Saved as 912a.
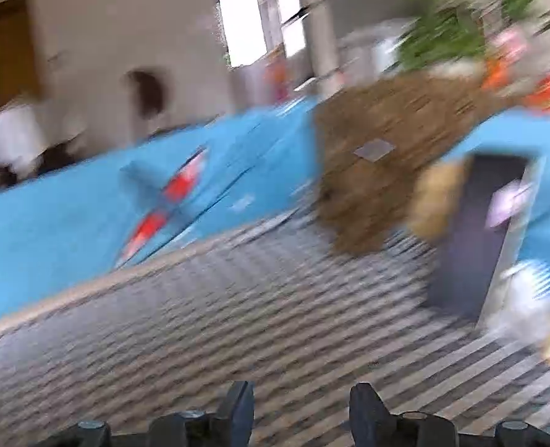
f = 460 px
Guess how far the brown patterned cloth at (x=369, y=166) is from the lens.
About 471 millimeters.
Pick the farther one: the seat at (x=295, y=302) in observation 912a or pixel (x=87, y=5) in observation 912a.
Pixel (x=87, y=5) in observation 912a.
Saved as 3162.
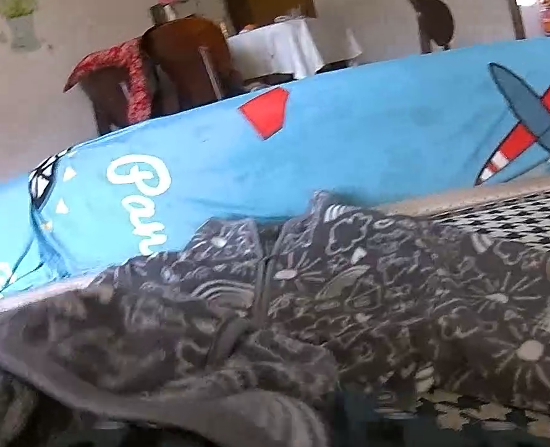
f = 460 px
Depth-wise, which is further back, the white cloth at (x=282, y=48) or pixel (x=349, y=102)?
The white cloth at (x=282, y=48).
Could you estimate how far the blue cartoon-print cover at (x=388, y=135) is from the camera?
About 486 millimeters.
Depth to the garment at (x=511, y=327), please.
About 230 millimeters.
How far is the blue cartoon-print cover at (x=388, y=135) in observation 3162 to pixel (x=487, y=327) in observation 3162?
About 296 millimeters.
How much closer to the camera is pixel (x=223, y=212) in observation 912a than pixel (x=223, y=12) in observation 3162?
2548 millimeters.
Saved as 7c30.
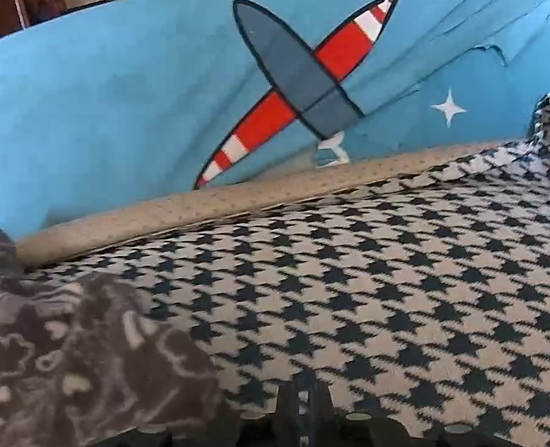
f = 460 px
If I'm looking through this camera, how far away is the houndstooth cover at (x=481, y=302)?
About 215 millimeters.
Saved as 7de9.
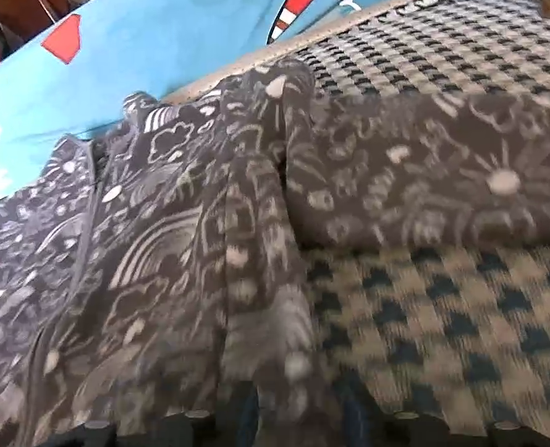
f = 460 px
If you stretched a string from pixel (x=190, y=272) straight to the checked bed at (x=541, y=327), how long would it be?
About 178 millimeters.
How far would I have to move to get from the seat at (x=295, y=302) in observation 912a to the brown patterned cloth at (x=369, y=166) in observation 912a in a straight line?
About 160 millimeters.
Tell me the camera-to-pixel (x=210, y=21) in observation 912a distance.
About 3888 millimeters.
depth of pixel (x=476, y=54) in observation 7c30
About 324 millimeters.
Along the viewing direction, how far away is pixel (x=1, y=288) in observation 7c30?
About 236 millimeters.
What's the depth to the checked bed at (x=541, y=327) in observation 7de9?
About 147 millimeters.
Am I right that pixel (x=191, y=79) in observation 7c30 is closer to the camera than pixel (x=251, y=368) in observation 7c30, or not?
No.
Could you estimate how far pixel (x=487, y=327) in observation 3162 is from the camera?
About 233 millimeters.
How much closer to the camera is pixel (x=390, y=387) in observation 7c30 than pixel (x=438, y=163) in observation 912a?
275 millimeters.
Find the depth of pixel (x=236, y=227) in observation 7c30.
About 311 millimeters.
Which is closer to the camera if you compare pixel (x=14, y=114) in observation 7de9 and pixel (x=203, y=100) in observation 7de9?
Pixel (x=203, y=100) in observation 7de9.
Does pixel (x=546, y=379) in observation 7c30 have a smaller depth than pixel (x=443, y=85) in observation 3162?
Yes.
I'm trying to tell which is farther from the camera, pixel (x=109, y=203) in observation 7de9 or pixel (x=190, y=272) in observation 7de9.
Pixel (x=109, y=203) in observation 7de9.
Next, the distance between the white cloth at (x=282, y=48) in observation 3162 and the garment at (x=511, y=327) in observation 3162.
About 1822 millimeters.
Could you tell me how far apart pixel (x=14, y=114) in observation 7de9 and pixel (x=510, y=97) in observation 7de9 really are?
About 540 millimeters.
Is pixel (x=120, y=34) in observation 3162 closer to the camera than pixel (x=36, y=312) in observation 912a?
No.
